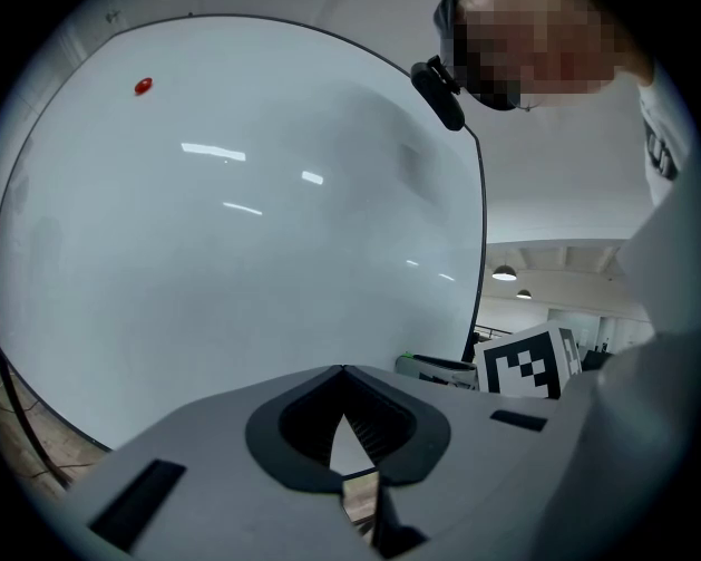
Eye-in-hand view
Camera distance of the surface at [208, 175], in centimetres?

The camera is 11.9 centimetres from the surface at [208, 175].

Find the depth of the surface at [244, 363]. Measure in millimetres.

It's about 144 millimetres away.

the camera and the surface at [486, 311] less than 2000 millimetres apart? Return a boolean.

false

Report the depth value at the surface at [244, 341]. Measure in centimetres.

14.4 centimetres.

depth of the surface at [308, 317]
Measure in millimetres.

Looks like 172 millimetres.

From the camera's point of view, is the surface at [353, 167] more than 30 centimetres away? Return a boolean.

false

